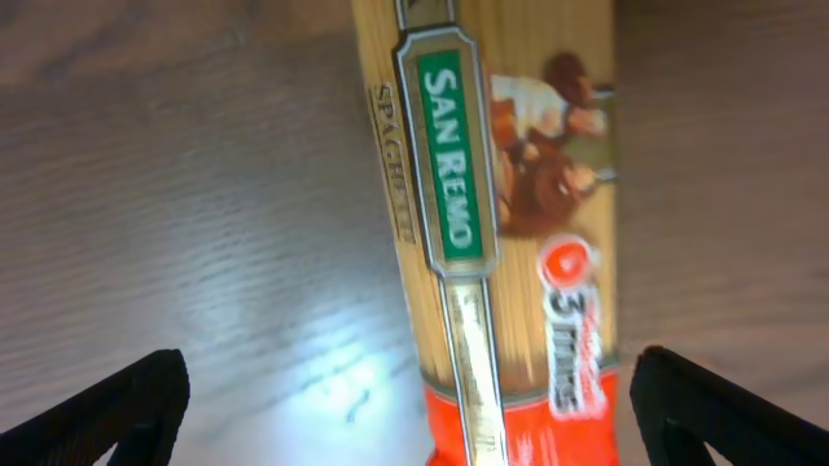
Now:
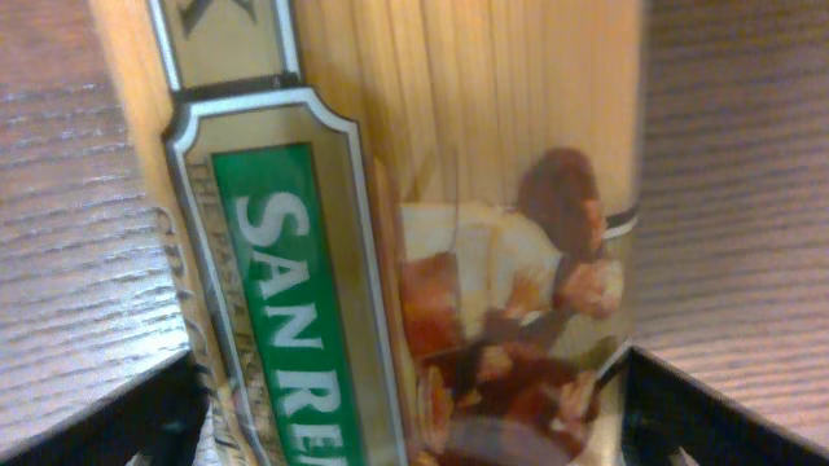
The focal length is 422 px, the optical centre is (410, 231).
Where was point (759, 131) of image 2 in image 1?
[675, 55]
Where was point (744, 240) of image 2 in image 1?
[671, 121]
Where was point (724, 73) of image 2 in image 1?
[652, 22]
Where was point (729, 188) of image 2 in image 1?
[660, 89]
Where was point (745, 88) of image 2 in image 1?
[665, 31]
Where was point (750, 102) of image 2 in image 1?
[668, 39]
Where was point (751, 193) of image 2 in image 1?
[673, 92]
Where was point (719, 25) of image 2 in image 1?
out of view
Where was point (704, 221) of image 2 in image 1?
[646, 110]
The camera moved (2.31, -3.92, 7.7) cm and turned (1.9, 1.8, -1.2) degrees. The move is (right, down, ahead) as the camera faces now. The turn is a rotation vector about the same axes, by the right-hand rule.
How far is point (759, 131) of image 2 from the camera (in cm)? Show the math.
In image 1: (675, 55)
Lens distortion: small
Corrected for the turn = (675, 55) rotated by (-1.9, -1.8, 1.2) degrees = (657, 80)
Shift in x = 657 − 759 = -102 px
Pixels from centre = 657 − 410 = 247 px
Depth = (focal length × move right − pixels from centre × move ahead) ÷ shift = (422 × 2.31 − 247 × 7.7) ÷ (-102) = (974.82 − 1901.9) ÷ (-102) = -927.08 ÷ (-102) = 9.1 cm
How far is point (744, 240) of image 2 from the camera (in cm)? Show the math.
In image 1: (671, 121)
Lens distortion: small
Corrected for the turn = (671, 121) rotated by (-1.9, -1.8, 1.2) degrees = (653, 143)
Shift in y = 143 − 240 = -97 px
Pixels from centre = 143 − 231 = -88 px
Depth = (focal length × move down − pixels from centre × move ahead) ÷ shift = (422 × (-3.92) − (-88) × 7.7) ÷ (-97) = (-1654.24 − (-677.6)) ÷ (-97) = -976.64 ÷ (-97) = 10.1 cm
